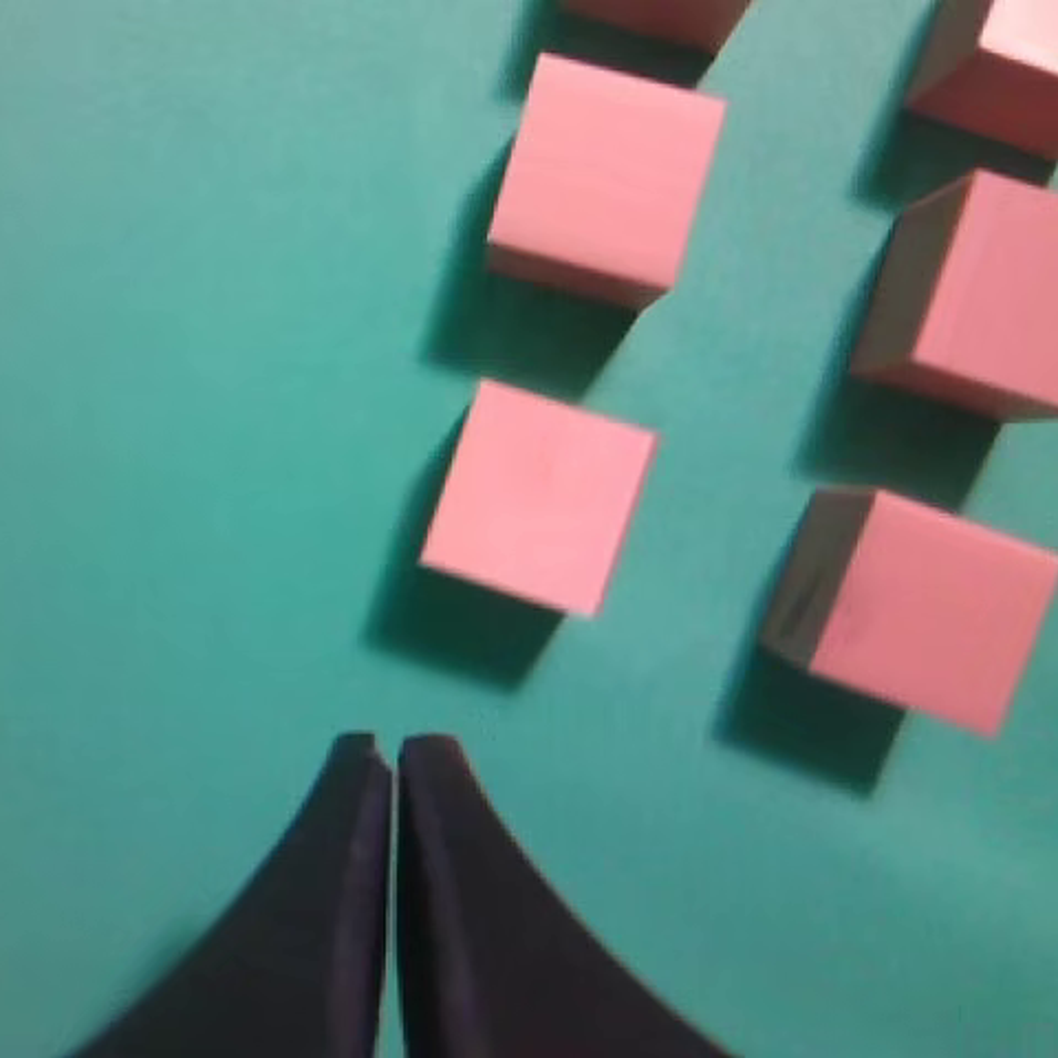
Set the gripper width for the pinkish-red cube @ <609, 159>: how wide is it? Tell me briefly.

Looks like 0.030 m.

